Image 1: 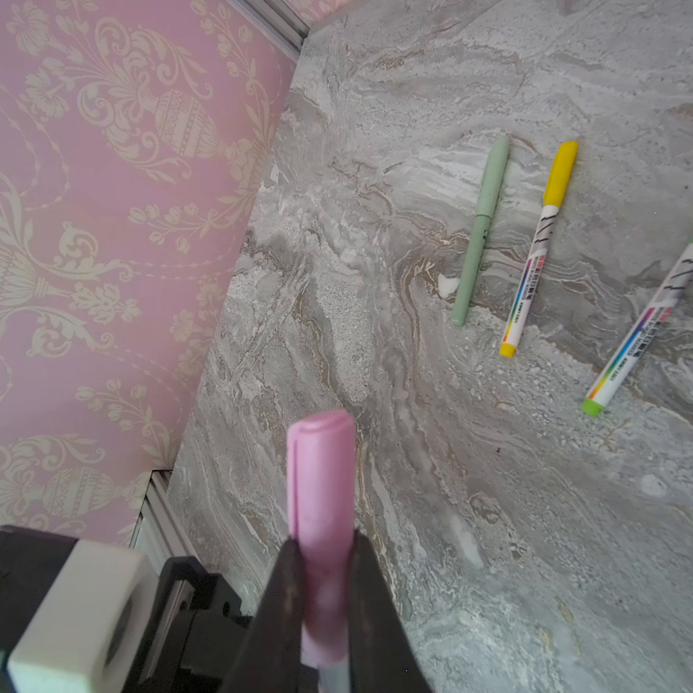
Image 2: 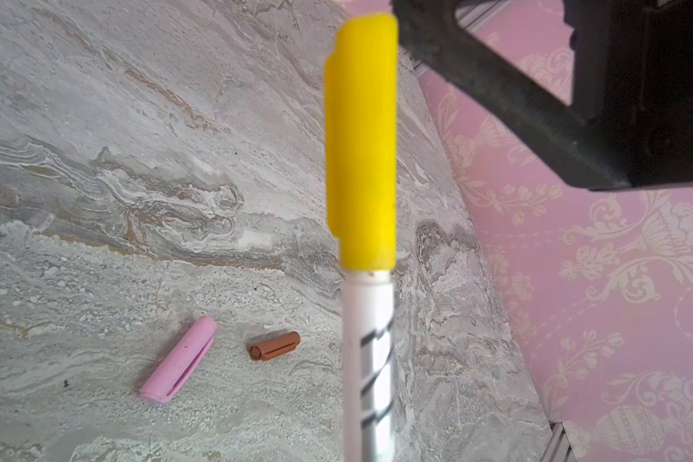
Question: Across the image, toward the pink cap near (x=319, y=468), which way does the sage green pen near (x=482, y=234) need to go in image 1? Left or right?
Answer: left

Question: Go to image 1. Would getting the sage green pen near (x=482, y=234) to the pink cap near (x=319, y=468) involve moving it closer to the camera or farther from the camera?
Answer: closer

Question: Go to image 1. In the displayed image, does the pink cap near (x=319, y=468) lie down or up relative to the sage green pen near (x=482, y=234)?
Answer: down

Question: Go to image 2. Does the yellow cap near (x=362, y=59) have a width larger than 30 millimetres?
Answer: no

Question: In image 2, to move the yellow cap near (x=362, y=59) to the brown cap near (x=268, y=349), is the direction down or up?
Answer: down

